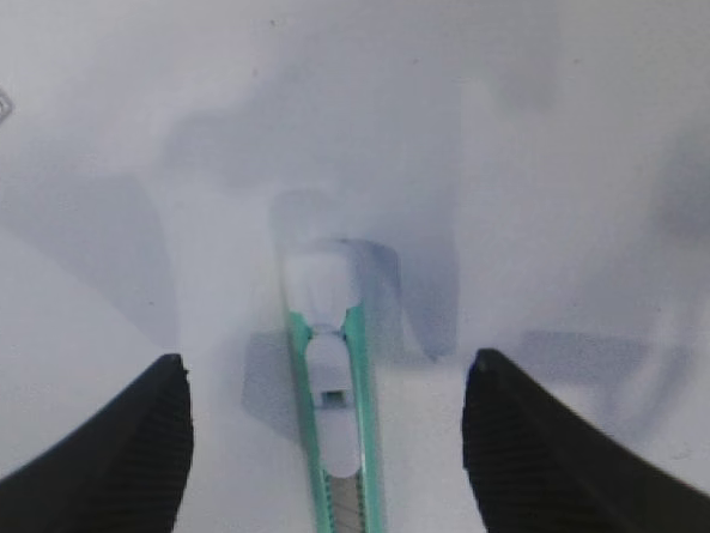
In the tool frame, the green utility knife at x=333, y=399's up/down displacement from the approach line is 8 mm down.
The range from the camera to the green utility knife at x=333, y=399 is 125 mm.
